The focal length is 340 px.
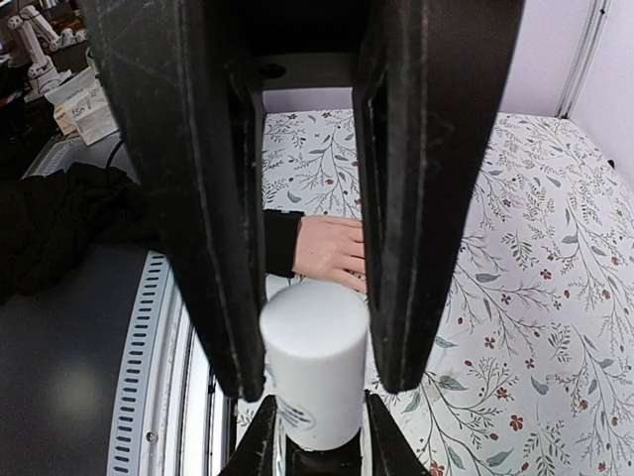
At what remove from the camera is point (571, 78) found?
0.583 m

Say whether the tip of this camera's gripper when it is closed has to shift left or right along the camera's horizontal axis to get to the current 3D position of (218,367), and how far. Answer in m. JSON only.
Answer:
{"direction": "left", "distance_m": 0.017}

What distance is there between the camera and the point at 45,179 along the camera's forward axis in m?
0.463

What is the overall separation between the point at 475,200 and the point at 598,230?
8.80 inches

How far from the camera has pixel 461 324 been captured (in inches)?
13.26

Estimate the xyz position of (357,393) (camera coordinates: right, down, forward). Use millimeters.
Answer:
(6, 25, 50)

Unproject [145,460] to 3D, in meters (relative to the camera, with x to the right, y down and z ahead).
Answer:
(-0.171, 0.222, 0.253)

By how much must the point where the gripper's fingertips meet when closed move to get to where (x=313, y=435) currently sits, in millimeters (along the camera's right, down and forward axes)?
(-2, -16, -39)

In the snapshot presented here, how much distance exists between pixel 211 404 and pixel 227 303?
1.018ft

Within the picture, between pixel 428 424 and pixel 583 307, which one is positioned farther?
pixel 583 307

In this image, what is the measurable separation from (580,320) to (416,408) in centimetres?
23.9

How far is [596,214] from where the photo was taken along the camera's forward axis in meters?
0.426

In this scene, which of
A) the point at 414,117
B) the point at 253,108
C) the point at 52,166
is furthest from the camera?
the point at 52,166

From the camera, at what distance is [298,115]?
60.9 cm

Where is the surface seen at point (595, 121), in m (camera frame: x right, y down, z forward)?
(0.630, -0.259, 0.554)

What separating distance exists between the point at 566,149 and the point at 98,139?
38.70 inches

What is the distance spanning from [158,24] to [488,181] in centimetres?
53.1

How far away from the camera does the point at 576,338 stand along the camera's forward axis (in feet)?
1.009

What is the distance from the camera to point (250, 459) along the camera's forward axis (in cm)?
6.1

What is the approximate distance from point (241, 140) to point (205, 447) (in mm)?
311

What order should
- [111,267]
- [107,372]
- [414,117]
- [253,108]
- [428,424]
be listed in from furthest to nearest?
[111,267] → [107,372] → [428,424] → [253,108] → [414,117]

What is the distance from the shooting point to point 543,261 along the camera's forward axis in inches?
14.96

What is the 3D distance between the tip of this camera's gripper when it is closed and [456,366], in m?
0.269

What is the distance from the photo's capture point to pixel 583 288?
1.142 ft

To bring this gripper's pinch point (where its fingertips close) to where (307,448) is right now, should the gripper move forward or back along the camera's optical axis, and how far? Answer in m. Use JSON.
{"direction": "back", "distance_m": 0.035}

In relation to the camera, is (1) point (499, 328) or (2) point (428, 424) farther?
(1) point (499, 328)
